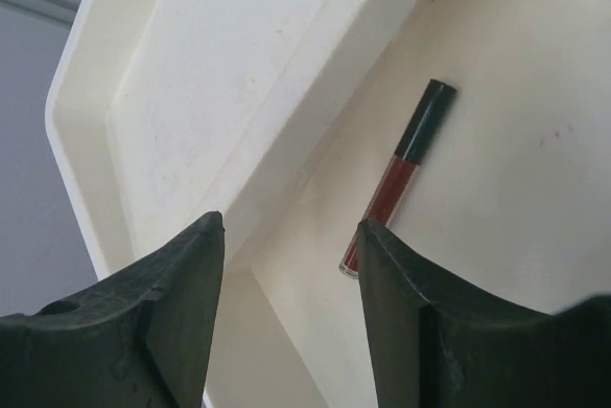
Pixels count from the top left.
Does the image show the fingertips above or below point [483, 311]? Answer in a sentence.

The fingertips appear above point [483, 311] in the image.

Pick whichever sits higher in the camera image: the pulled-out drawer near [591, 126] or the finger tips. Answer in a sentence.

In the camera image, the pulled-out drawer near [591, 126] appears higher than the finger tips.

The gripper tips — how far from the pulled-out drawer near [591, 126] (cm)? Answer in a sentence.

The pulled-out drawer near [591, 126] is located 12.0 centimetres from the end effector's fingertips.

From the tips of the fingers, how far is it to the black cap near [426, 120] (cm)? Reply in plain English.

Distance from the fingertips to the black cap near [426, 120]: 9.5 centimetres.

